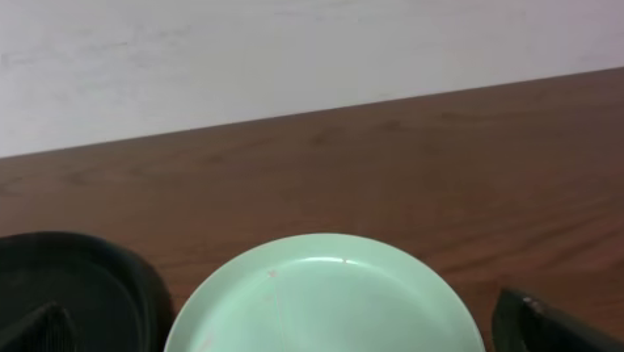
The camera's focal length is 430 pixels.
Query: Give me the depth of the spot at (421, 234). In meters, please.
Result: 0.372 meters
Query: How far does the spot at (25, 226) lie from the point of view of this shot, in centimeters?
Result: 45.3 centimeters
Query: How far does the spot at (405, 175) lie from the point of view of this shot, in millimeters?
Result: 453 millimeters
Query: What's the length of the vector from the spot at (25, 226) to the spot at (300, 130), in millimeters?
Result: 354 millimeters
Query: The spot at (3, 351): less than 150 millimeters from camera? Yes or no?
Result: Yes
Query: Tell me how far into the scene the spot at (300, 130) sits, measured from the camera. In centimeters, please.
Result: 57.7 centimeters
